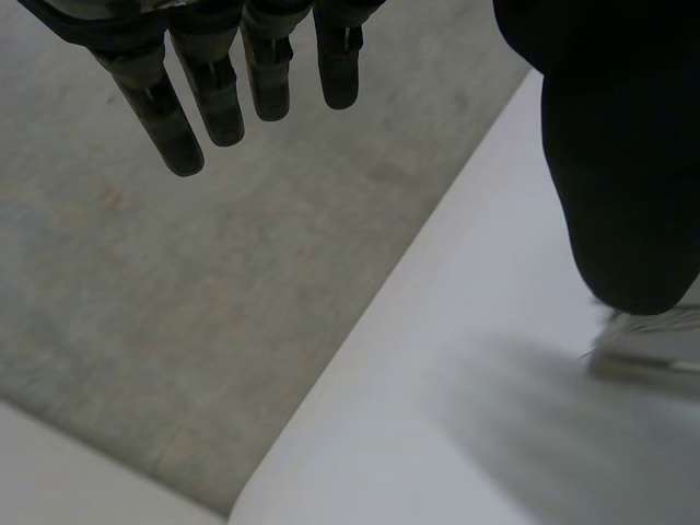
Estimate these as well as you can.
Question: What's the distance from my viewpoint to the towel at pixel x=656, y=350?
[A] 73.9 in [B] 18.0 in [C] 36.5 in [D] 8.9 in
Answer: D

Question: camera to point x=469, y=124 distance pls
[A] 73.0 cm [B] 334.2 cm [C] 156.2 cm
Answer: A

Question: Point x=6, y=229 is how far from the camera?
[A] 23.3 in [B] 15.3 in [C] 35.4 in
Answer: A

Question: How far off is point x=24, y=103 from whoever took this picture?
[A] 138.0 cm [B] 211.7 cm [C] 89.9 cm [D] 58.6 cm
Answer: D

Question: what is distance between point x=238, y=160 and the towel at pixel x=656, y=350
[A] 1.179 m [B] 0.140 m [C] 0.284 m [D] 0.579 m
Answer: D

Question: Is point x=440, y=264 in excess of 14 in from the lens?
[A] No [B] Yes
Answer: B

